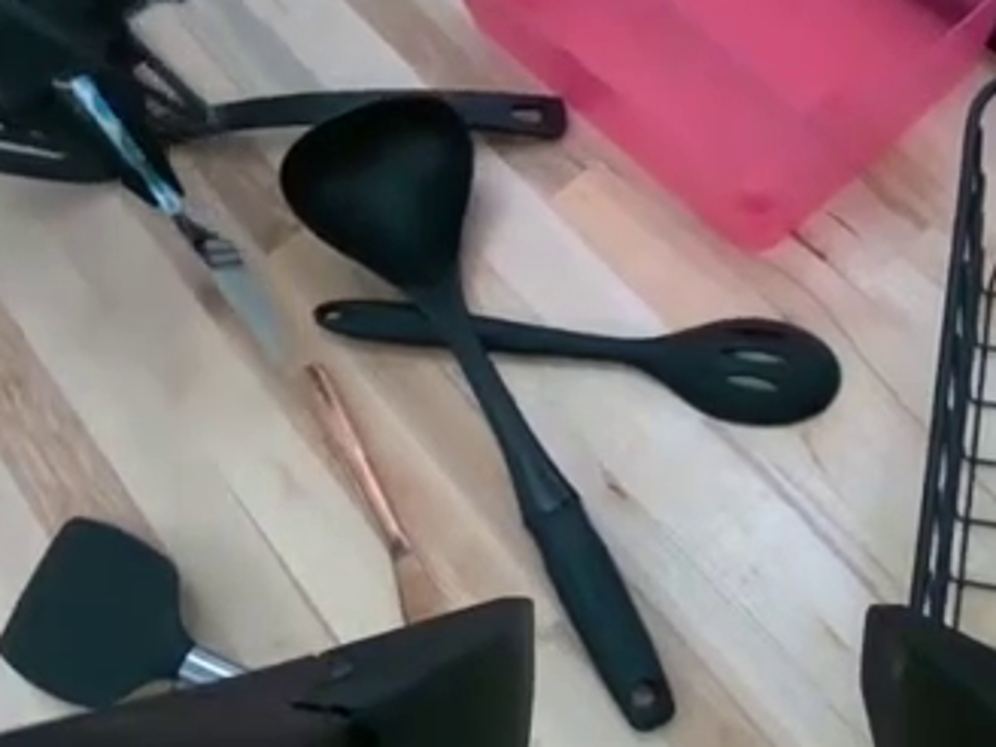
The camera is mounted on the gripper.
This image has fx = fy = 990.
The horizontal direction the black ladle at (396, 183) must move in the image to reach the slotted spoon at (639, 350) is right.
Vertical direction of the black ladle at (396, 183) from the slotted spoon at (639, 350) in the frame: up
